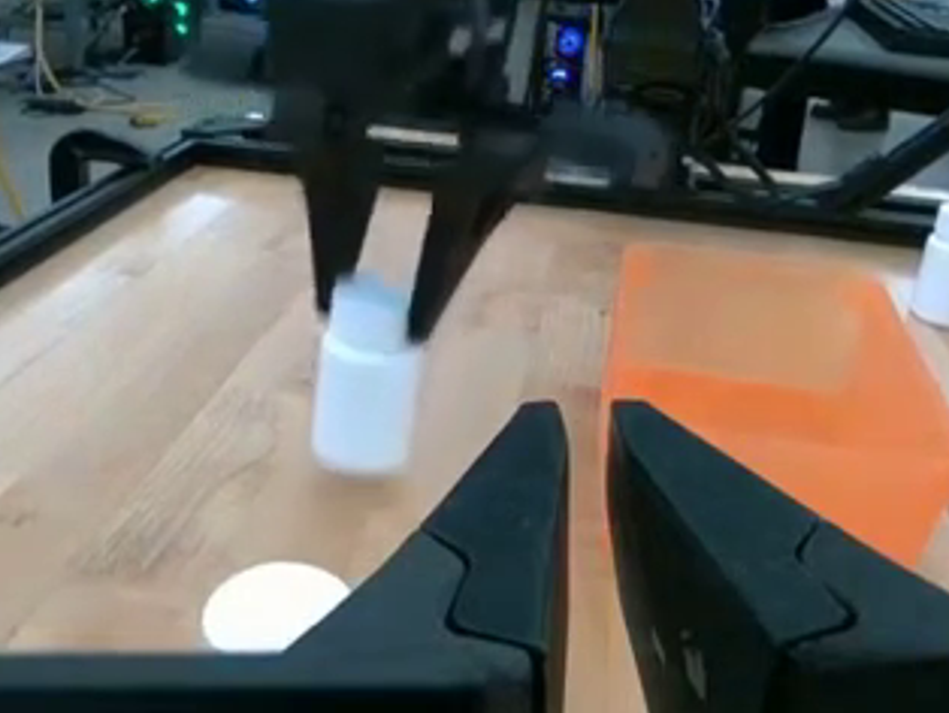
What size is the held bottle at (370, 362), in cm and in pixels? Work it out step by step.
Physical size ≈ 8.1 cm
Opposite edges: (359, 471), (379, 276)
Size in the image = √((379 - 359)² + (471 - 276)²) = 196 px
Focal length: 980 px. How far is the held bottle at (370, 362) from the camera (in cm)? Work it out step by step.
Depth = focal length · physical size / size in the image = 980 · 8.1 / 196 = 40.5 cm
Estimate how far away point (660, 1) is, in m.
0.679
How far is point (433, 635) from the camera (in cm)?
5.9
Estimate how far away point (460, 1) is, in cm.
30.8
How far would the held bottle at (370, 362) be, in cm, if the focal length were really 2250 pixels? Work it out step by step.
Depth = focal length · physical size / size in the image = 2250 · 8.1 / 196 = 93.0 cm
